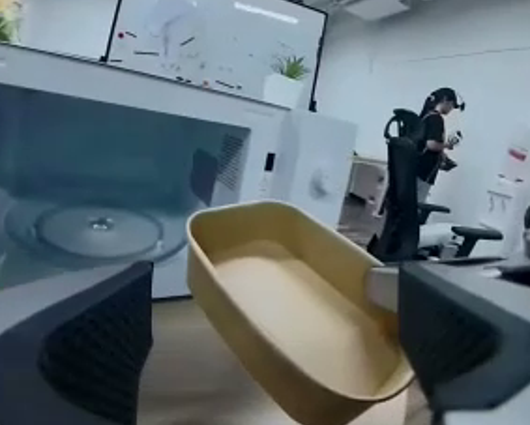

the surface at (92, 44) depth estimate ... 341 cm
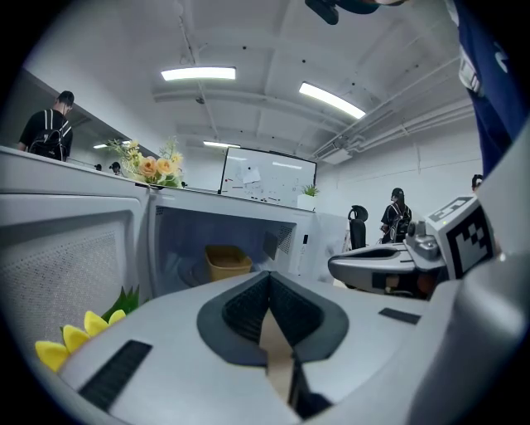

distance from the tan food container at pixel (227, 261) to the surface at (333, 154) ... 412 cm
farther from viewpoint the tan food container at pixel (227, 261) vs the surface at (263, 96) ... The surface at (263, 96)
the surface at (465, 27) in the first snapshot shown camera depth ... 238 cm
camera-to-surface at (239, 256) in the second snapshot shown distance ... 38 cm
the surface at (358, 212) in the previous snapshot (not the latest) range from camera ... 344 cm
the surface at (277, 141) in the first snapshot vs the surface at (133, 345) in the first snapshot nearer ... The surface at (133, 345) in the first snapshot
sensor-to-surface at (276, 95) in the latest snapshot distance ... 221 cm
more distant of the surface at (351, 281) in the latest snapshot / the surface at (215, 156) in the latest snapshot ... The surface at (215, 156) in the latest snapshot
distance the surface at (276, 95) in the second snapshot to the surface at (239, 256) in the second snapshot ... 331 cm
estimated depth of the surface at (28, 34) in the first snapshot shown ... 305 cm
